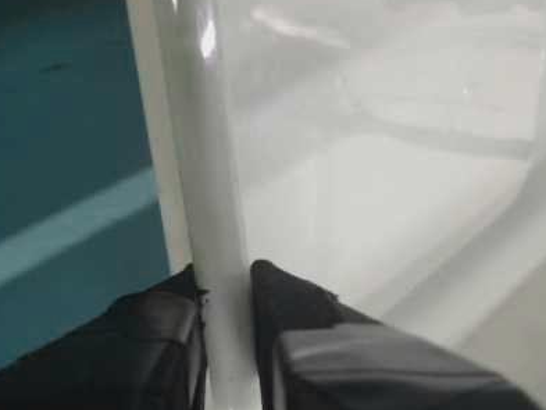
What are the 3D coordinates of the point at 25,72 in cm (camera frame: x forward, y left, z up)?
(23.1, 6.5, 3.5)

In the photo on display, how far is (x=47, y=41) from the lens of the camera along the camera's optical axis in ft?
0.766

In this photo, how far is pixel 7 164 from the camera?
0.774ft

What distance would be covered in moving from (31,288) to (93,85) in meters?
0.061

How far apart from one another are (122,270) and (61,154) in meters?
0.045

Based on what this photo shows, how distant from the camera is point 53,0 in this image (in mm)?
231

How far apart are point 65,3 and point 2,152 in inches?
1.69

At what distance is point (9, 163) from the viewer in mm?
236

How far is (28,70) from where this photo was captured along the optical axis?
23.2 centimetres

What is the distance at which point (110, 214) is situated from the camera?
0.267 metres

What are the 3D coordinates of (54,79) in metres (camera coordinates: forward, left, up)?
(0.239, 0.059, 0.034)

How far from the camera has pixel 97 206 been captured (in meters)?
0.263

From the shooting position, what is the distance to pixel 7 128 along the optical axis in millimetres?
233

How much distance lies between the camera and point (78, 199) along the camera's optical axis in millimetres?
257

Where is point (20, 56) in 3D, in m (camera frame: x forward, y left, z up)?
(0.229, 0.066, 0.039)
